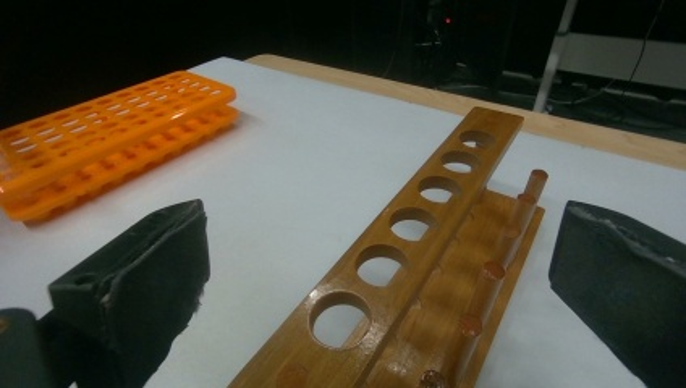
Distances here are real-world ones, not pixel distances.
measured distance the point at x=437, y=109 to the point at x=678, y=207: 27.8cm
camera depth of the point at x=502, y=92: 190.4cm
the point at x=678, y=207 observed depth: 28.2cm
